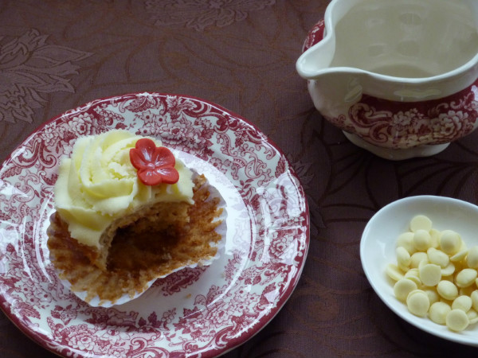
Question: How far is the cupcake from me, looking through this camera? No need to be exact.
Answer: The cupcake lies at roughly 467mm from the camera.

Question: How far is the jug foot base from me, looking through this camera? No need to be exact.
Answer: The jug foot base lies at roughly 495mm from the camera.

Question: How far is the jug spout from me, looking through this camera? No need to be exact.
Answer: The jug spout lies at roughly 459mm from the camera.

